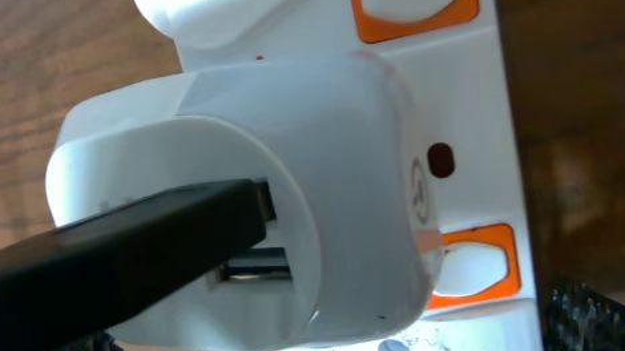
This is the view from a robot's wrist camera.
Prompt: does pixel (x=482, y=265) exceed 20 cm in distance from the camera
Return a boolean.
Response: False

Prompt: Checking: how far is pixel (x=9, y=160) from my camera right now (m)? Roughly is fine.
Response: 0.17 m

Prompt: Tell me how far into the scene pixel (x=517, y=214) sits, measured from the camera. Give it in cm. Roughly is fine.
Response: 8 cm

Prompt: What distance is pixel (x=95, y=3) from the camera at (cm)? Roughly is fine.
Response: 13 cm

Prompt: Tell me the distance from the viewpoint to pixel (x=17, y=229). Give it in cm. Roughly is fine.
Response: 18 cm

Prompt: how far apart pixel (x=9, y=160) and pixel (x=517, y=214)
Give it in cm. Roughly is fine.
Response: 18 cm

